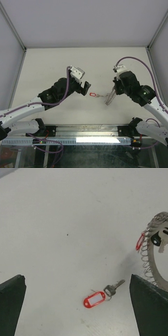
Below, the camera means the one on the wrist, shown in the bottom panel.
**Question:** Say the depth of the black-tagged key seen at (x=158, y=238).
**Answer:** 32.5 cm

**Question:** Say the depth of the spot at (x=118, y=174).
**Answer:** 59.5 cm

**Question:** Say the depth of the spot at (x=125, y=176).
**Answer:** 59.0 cm

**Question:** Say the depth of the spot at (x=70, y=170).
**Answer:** 60.4 cm

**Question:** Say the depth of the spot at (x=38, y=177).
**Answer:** 58.8 cm

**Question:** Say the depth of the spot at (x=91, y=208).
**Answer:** 52.3 cm

